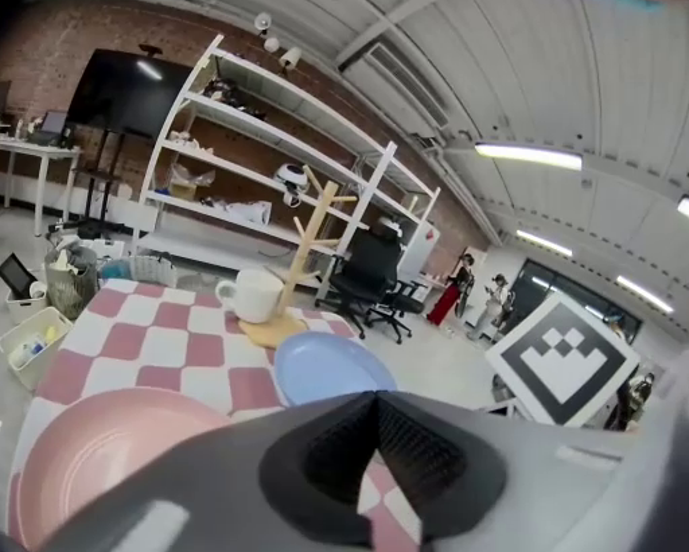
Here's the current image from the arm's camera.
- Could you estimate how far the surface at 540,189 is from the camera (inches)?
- 86.0 inches
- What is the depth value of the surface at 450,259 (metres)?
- 4.406 metres
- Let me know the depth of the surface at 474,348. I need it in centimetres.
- 323.4 centimetres
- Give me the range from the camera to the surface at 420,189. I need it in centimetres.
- 261.5 centimetres
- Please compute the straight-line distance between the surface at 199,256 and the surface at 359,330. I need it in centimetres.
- 172.8 centimetres
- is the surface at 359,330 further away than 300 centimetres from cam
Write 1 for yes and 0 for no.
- 0
